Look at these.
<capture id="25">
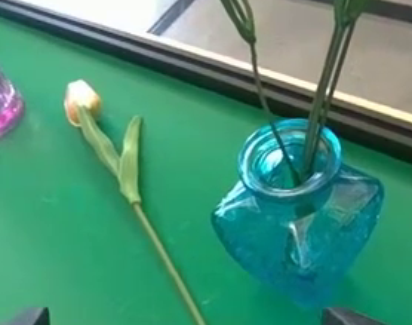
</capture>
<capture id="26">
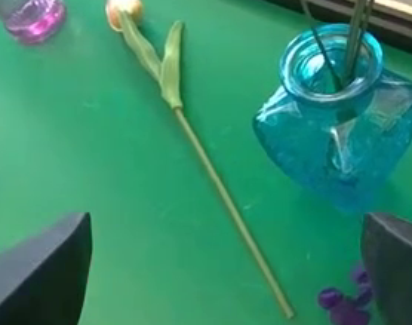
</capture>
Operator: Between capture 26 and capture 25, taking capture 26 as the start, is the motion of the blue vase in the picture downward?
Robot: Yes.
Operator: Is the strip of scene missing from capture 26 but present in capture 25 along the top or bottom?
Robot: Top.
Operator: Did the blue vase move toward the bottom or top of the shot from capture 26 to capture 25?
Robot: Bottom.
